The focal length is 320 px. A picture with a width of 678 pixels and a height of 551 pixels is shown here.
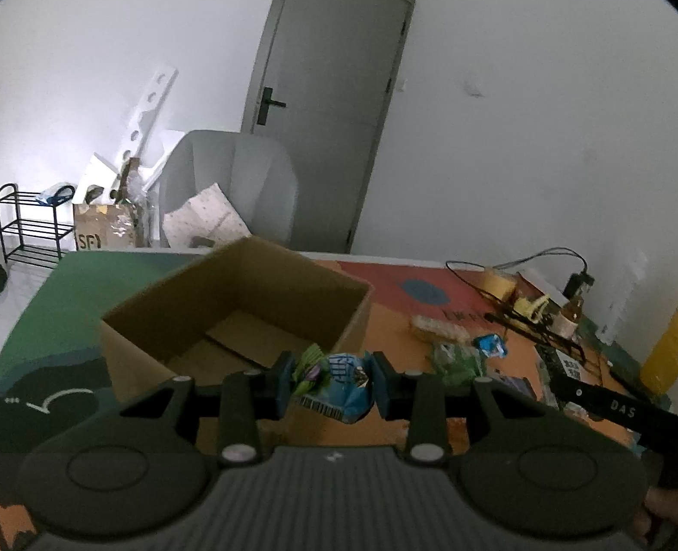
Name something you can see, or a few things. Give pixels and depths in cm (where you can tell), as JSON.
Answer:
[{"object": "small green packet", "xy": [309, 367]}, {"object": "pale biscuit pack", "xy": [441, 329], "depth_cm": 42.6}, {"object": "open cardboard box", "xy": [238, 313], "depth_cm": 36.9}, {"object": "grey chair", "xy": [233, 184], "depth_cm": 104.3}, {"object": "small blue packet", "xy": [490, 344], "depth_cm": 42.4}, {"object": "blue snack packet", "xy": [343, 385], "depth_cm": 13.0}]

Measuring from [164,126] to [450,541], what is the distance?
199.7 cm

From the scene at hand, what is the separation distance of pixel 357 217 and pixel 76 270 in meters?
1.97

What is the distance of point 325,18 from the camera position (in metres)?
1.47

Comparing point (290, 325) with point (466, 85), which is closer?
point (290, 325)

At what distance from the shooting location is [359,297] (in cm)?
33.3

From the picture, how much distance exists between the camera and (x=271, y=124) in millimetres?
1722

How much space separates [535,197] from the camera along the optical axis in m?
0.93

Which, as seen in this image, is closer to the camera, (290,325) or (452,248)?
(290,325)

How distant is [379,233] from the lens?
1.95 m

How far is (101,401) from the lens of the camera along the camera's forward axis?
0.22 meters

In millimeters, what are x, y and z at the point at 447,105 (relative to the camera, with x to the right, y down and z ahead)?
(530, -832, 1351)

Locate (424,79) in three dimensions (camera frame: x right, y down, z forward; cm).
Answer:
(48.0, -109.9, 151.1)

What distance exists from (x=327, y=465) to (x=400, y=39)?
7.481 ft

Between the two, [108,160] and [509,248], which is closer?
[509,248]

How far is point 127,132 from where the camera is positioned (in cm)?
136.1

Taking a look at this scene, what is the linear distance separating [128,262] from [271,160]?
73.1 cm

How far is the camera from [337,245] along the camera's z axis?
228.9 cm
